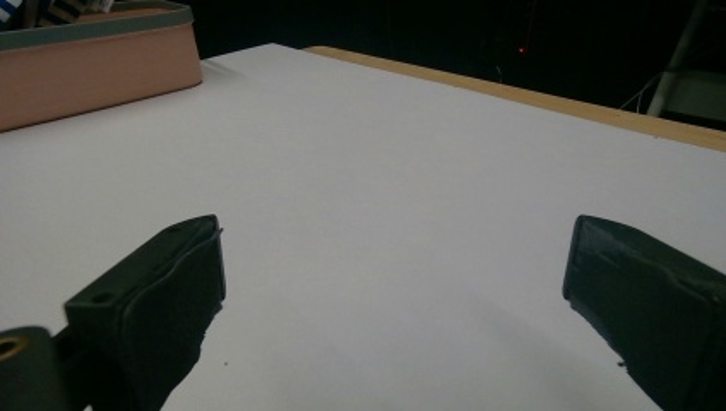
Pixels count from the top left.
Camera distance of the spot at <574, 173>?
26.5 cm.

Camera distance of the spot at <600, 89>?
154.0 cm.

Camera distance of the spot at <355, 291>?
18.4 cm.

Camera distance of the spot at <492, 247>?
20.6 cm.

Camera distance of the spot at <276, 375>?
15.0 cm.

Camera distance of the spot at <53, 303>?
18.9 cm.

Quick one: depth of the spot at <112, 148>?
34.1 cm.

